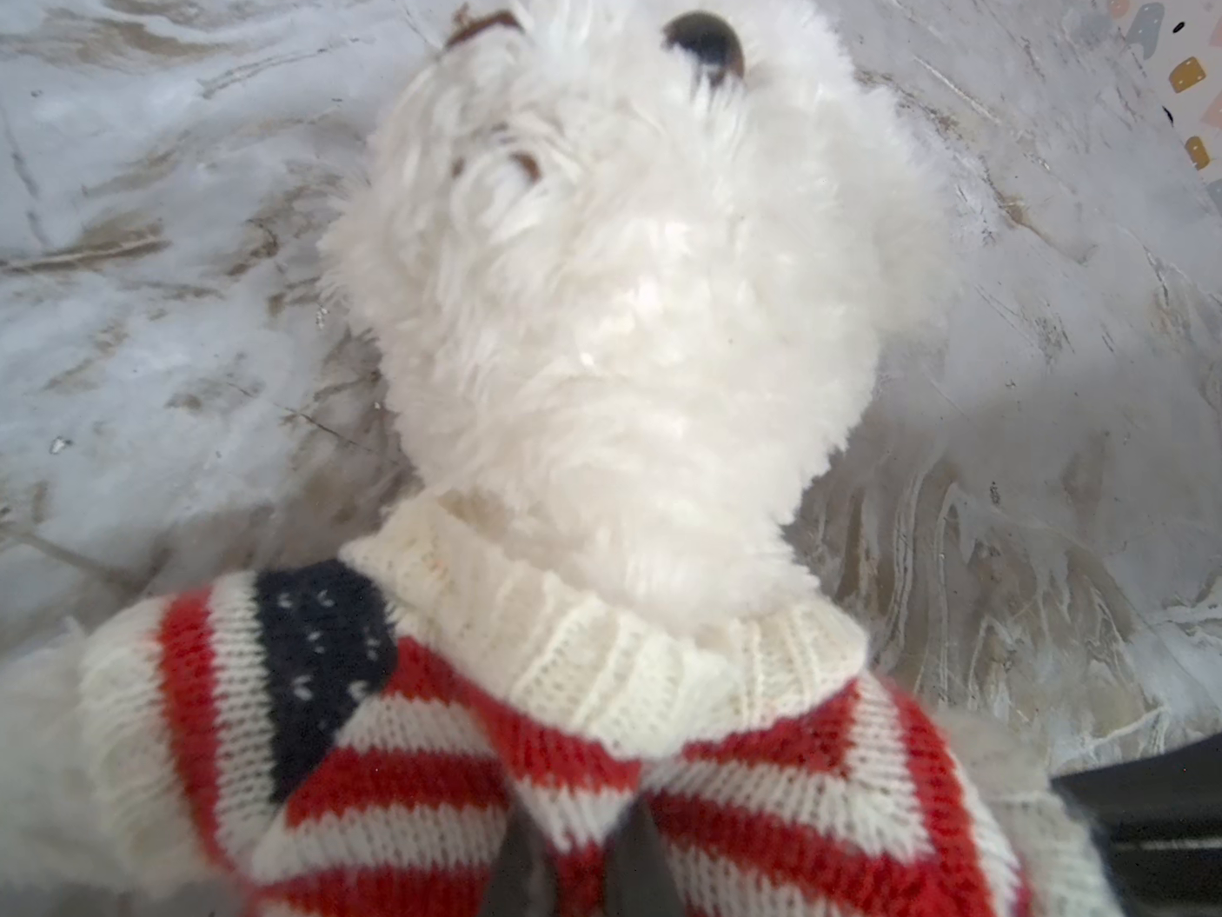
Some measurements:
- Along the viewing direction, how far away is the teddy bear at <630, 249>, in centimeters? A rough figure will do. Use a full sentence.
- The depth of the teddy bear at <630, 249> is 9 cm.
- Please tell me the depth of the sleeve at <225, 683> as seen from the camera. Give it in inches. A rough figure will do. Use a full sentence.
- Looking through the camera, the sleeve at <225, 683> is about 3 in away.
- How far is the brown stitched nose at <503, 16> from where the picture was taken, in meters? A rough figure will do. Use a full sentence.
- From where the picture was taken, the brown stitched nose at <503, 16> is about 0.09 m away.
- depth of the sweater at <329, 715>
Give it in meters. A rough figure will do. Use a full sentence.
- The sweater at <329, 715> lies at roughly 0.09 m from the camera.
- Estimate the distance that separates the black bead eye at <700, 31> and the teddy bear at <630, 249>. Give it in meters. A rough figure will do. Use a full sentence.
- The vector from the black bead eye at <700, 31> to the teddy bear at <630, 249> has a length of 0.04 m.
